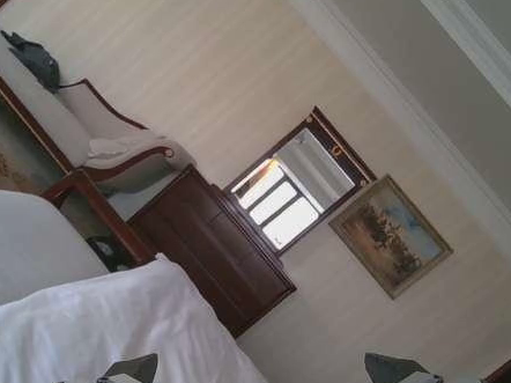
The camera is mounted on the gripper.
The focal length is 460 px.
**Question:** Determine whether the framed painting at (383, 228) is narrower than 0.6 m. True or false?
**Answer:** False.

**Question:** Estimate the distance from the camera to the framed painting at (383, 228). [m] Leave out the unit.
**Answer:** 3.65

